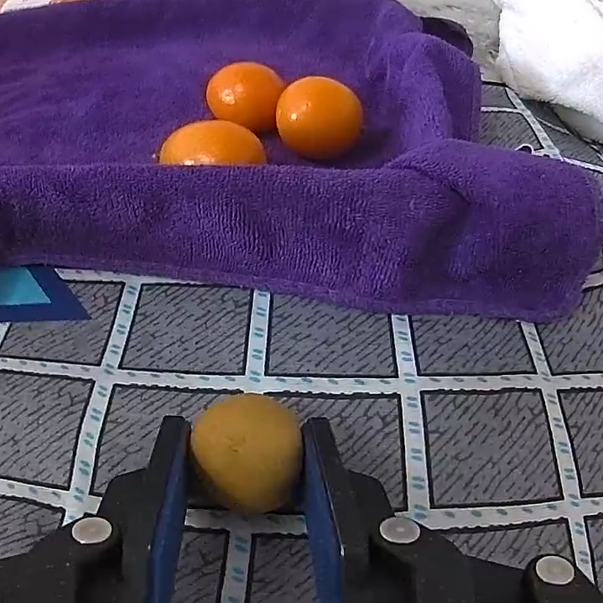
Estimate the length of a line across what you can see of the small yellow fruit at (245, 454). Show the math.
Real span: about 2.7 cm
Edge pixels: (241, 513), (251, 393)
Span in the image = sqrt((251 - 241)^2 + (513 - 393)^2) = 120 px
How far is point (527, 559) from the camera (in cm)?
10.0
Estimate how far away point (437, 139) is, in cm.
14.6
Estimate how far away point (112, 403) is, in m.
0.139
